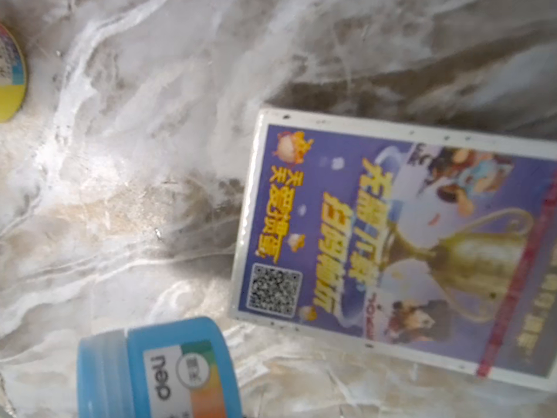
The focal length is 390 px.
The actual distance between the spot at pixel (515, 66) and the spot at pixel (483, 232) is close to 4.2 cm.
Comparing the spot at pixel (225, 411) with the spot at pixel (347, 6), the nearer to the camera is the spot at pixel (225, 411).
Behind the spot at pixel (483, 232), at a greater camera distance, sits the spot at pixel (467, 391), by 3.5 cm.
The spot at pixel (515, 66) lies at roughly 12.4 cm from the camera.
